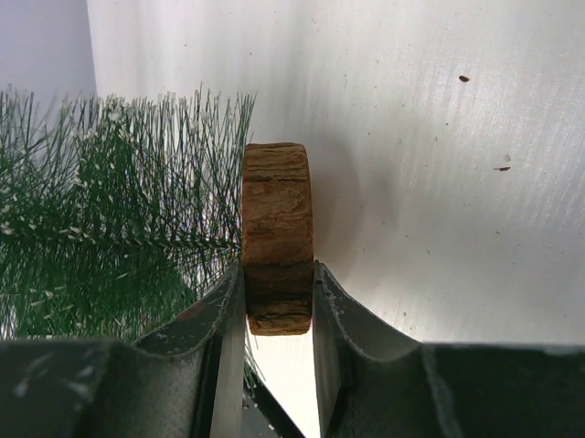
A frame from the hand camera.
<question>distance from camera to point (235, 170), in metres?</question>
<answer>0.173 metres, roughly.</answer>
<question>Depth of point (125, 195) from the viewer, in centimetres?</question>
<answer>Maybe 16.2 centimetres.</answer>
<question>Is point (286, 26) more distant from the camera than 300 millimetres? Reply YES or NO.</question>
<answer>NO.</answer>
